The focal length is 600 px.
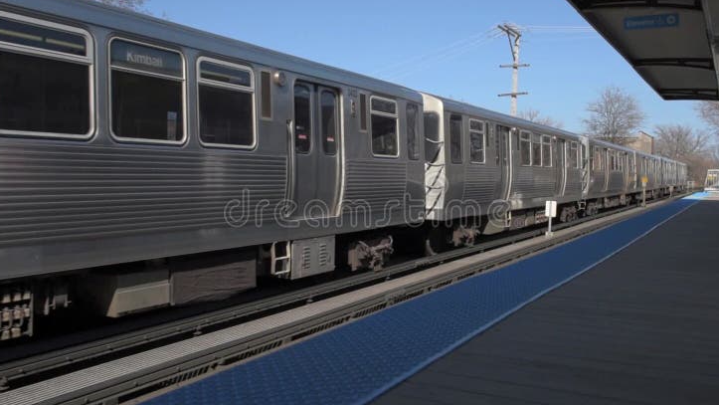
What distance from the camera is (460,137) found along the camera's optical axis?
1197 cm

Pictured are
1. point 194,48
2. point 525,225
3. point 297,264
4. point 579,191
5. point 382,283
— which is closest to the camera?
point 194,48

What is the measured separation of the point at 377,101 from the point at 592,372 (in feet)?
18.3

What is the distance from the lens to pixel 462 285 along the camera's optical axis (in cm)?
868

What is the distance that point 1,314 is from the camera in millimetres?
4888

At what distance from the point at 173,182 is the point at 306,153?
222cm

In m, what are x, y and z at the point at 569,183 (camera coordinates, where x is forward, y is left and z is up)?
(19.42, -6.80, 0.61)

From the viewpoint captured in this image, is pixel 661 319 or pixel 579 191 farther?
pixel 579 191

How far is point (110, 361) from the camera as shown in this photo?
547 cm

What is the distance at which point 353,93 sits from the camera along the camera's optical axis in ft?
28.4

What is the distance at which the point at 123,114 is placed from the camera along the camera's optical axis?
18.1ft

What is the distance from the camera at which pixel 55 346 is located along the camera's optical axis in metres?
5.71

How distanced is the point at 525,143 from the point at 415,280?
24.0 ft

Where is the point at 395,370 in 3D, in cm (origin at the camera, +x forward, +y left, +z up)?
(482, -29, -134)

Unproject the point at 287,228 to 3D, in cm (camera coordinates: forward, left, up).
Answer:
(755, 89, -32)

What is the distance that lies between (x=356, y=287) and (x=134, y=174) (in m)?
4.45

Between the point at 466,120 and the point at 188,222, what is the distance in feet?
24.4

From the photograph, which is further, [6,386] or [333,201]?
[333,201]

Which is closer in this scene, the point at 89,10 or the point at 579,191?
the point at 89,10

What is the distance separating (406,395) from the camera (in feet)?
14.1

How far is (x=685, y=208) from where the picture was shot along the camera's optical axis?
1068 inches

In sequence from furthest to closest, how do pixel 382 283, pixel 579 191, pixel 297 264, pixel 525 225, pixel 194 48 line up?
pixel 579 191
pixel 525 225
pixel 382 283
pixel 297 264
pixel 194 48

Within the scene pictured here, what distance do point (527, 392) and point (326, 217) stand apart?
439 cm
